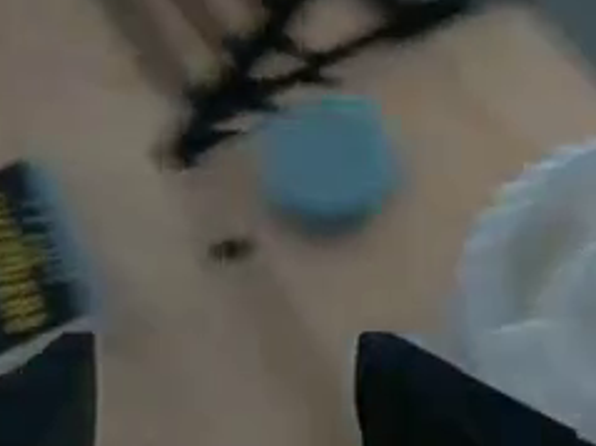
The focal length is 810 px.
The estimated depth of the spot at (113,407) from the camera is 532 mm.
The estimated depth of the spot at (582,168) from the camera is 302 mm.
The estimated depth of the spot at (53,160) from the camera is 610 mm.
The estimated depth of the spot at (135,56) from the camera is 650 mm.
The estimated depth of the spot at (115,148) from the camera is 614 mm.
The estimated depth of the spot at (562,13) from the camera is 1528 mm.
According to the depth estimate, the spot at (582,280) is 309 mm from the camera.
